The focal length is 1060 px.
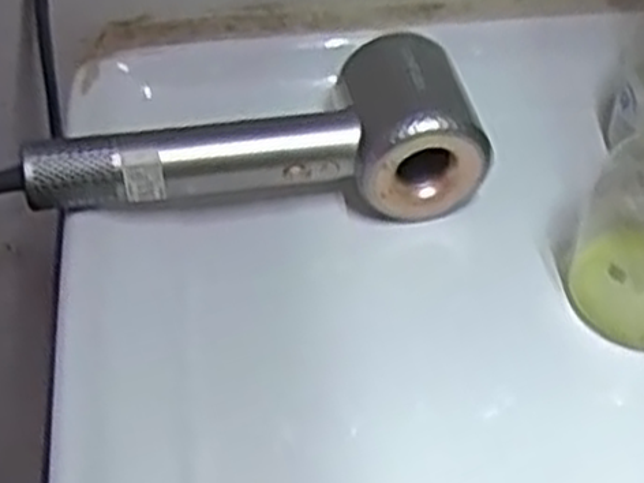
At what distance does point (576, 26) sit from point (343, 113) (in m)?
0.193

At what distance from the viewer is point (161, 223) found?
60.7cm

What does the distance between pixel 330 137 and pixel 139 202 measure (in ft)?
0.370

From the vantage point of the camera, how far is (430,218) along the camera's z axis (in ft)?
2.049

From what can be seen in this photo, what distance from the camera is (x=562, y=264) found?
0.592 meters

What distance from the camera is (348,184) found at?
615 mm

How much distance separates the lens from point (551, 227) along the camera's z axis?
0.610 meters

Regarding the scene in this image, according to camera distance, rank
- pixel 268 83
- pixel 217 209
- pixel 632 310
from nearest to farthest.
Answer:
pixel 632 310 → pixel 217 209 → pixel 268 83

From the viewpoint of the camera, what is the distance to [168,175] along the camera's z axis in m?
0.585

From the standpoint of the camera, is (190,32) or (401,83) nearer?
(401,83)

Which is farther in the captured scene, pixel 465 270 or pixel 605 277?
pixel 465 270

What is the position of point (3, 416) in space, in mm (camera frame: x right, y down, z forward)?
(-275, 152, 922)

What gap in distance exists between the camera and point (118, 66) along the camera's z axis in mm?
675

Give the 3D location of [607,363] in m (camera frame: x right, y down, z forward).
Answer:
(0.163, 0.070, 0.598)

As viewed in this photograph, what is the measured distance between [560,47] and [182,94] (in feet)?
0.806

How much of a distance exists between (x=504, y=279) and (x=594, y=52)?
167 mm

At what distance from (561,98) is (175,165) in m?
0.247

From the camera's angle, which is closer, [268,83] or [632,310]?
[632,310]

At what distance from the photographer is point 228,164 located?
1.944 feet

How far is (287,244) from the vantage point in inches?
24.67

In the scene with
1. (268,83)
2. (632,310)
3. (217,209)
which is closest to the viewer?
(632,310)

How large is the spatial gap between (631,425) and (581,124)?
0.187m

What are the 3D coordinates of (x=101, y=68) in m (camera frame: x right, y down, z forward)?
(-0.137, -0.108, 0.665)
